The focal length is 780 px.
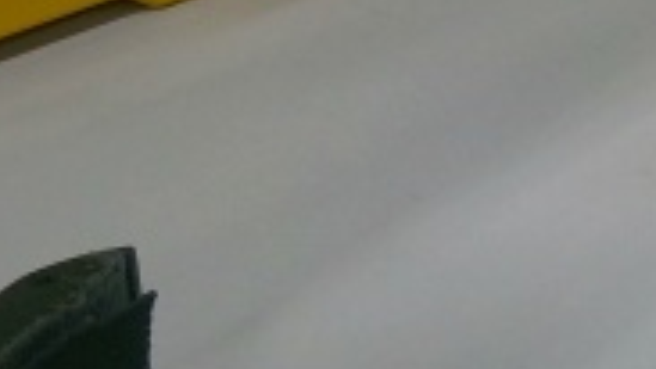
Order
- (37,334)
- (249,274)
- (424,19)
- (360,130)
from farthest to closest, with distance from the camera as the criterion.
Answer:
(424,19) → (360,130) → (249,274) → (37,334)

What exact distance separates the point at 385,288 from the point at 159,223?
55 mm

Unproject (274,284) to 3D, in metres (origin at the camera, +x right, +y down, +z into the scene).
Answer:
(-0.011, 0.022, 0.171)

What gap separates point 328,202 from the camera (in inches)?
7.40

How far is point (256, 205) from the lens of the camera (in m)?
0.19

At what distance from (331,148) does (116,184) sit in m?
0.05

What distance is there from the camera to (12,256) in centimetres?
18.3

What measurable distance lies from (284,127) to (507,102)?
6.1 cm

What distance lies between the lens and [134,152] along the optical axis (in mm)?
205

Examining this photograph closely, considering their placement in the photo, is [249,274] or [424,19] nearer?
[249,274]

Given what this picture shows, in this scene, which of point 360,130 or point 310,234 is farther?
point 360,130

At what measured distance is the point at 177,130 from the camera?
21.0 centimetres

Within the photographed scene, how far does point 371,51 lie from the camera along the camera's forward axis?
231 mm

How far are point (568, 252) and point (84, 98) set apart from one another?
0.440ft

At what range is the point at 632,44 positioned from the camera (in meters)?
0.23

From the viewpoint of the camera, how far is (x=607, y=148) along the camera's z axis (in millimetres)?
196

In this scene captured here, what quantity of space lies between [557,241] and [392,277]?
4.0 centimetres

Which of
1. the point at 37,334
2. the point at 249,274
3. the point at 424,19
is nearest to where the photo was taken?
the point at 37,334

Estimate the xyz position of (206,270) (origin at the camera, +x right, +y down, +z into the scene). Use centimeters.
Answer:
(-2.6, 1.9, 17.5)

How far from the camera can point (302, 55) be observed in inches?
9.09

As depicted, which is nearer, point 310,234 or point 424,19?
point 310,234

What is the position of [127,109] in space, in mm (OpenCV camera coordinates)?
(-52, -20, 217)

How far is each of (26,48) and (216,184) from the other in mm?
82
